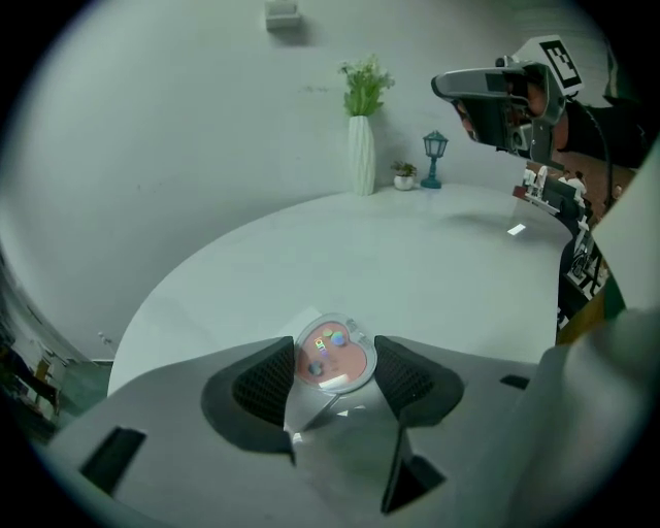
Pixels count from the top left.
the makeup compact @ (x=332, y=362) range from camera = 9.1 cm
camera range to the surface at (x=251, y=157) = 34.6 cm
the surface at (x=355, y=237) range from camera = 24.8 cm
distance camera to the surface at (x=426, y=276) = 16.2 cm
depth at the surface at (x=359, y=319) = 13.5 cm
